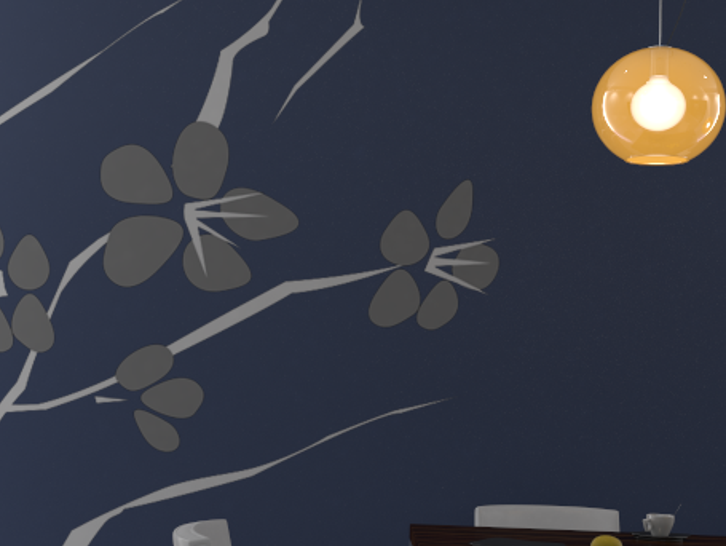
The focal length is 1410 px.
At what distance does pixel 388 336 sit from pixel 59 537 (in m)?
1.47

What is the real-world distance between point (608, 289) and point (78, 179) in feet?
6.81

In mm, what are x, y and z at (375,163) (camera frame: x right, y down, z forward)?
(48, -419, 5457)

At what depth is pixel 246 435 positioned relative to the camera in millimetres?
5372

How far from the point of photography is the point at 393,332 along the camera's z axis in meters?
5.41

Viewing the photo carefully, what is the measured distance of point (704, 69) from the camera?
12.6 ft

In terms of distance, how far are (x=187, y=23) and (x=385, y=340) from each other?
4.74ft

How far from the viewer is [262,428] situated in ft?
17.6

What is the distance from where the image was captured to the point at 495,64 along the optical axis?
5.49 meters

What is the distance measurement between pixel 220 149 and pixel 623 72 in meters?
2.04

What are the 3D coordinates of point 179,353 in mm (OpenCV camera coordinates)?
(-703, 309, 5391)

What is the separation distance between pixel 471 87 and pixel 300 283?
1.00 m

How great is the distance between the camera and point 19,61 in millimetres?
5469

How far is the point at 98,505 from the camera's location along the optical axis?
210 inches

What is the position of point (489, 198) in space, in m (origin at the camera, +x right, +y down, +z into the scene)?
(0.48, -0.28, 5.45)

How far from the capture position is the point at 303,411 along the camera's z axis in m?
5.38

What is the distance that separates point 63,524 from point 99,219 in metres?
1.18

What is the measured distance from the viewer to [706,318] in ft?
17.8
